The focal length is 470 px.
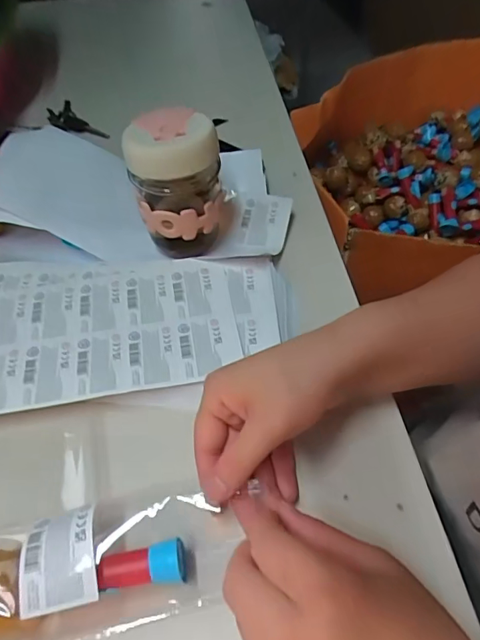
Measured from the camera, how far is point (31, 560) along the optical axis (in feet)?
0.839

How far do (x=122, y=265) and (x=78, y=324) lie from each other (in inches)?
2.83

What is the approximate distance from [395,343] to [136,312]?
0.210 metres

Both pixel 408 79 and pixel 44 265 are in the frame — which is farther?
pixel 408 79

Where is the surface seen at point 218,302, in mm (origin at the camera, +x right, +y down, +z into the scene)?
(-18, -15, 401)

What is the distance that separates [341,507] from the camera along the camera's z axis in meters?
0.316

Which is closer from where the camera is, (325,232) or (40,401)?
(40,401)

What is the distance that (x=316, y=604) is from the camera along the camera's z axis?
0.646ft

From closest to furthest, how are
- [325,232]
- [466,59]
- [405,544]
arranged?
1. [405,544]
2. [325,232]
3. [466,59]

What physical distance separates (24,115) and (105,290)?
1.314 ft

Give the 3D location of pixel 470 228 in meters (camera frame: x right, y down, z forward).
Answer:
(0.408, -0.163, 0.836)

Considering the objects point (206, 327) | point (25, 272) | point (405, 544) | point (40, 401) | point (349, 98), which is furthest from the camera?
point (349, 98)

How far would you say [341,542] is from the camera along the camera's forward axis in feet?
0.794

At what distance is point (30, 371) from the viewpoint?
36.4 centimetres

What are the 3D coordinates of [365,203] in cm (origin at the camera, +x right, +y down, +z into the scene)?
(24.6, -22.9, 92.7)

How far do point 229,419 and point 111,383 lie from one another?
0.103 metres

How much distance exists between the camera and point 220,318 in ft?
1.278

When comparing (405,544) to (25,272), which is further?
(25,272)

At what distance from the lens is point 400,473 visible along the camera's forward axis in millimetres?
326

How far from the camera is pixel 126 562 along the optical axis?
27.0 cm

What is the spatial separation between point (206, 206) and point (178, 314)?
0.327 ft

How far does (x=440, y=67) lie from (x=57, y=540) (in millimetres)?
1019

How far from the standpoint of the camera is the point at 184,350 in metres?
0.373
